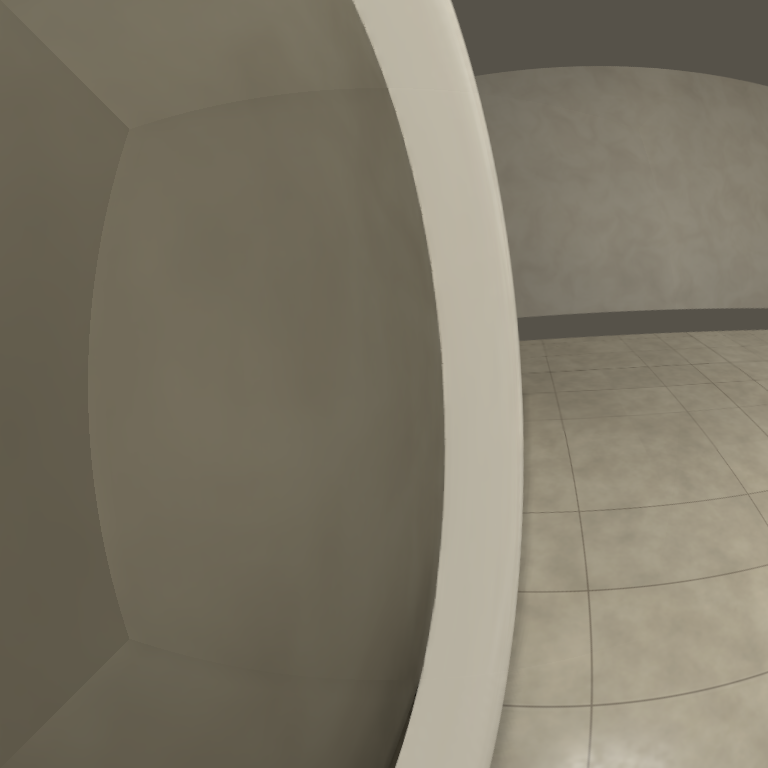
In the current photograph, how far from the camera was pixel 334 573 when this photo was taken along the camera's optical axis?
42.9 centimetres

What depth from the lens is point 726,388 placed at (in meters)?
1.697

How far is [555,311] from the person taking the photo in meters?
4.196

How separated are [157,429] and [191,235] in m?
0.149

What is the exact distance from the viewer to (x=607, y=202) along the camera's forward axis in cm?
349.3

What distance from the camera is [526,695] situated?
64.2cm

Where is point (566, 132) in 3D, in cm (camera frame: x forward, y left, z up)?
(332.9, -211.4, 291.3)

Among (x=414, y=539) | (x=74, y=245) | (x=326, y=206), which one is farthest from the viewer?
(x=414, y=539)

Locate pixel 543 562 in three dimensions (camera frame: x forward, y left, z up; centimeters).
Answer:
(104.6, -51.4, -57.5)

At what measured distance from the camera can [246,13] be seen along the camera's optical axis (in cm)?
26.7

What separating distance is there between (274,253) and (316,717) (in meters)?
0.557

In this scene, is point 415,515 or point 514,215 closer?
point 415,515

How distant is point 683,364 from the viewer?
2169 mm

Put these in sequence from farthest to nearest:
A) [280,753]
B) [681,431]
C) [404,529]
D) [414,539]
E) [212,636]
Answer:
[681,431] > [414,539] > [404,529] > [280,753] > [212,636]

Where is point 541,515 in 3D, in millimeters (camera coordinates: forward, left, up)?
(1256, -584, -487)

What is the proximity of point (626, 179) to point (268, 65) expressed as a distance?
183.03 inches

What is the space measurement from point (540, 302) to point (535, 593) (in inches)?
154.62

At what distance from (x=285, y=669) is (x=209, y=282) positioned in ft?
1.271

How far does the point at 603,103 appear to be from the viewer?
3.011 metres

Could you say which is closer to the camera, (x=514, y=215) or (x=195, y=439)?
(x=195, y=439)

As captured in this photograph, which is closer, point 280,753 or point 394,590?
point 280,753

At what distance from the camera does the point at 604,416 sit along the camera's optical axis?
1.806m

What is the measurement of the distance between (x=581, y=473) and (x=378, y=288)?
1.285 meters
